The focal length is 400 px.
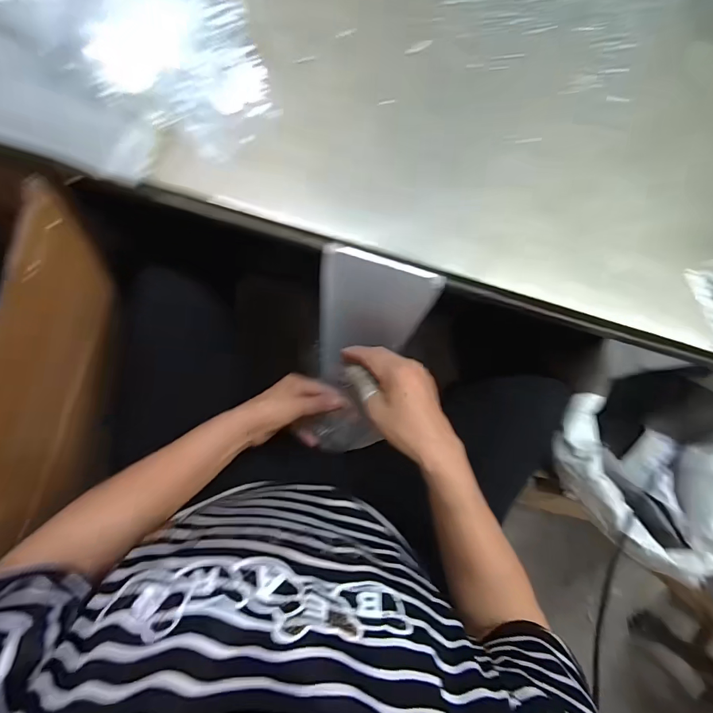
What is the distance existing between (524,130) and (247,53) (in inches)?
11.66

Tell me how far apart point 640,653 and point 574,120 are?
4.884ft

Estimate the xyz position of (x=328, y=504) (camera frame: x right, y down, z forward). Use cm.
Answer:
(-2.8, 14.5, 39.6)

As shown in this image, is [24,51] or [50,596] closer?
[50,596]

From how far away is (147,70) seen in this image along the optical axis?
381mm

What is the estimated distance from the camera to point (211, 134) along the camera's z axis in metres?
0.393

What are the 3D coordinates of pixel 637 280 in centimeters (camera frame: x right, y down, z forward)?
(30.1, -8.2, 43.3)

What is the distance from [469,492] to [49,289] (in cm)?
45.7

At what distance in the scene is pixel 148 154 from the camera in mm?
380

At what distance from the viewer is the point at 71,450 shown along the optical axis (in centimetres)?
51.0

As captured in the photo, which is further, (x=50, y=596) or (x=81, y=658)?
(x=50, y=596)

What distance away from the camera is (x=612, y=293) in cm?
43.2

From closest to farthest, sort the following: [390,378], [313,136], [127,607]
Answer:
1. [127,607]
2. [390,378]
3. [313,136]

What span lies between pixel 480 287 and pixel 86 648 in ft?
1.335

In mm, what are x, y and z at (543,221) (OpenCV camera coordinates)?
(205, -148, 444)

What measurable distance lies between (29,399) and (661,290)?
26.61 inches

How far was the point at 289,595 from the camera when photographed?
10.32 inches

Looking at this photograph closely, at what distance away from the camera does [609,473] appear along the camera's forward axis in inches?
22.03

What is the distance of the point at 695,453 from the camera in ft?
1.955

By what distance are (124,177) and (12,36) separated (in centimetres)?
15.9

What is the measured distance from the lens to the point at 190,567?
0.866 feet

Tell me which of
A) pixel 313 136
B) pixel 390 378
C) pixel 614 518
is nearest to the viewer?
pixel 390 378

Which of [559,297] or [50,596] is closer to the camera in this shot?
[50,596]
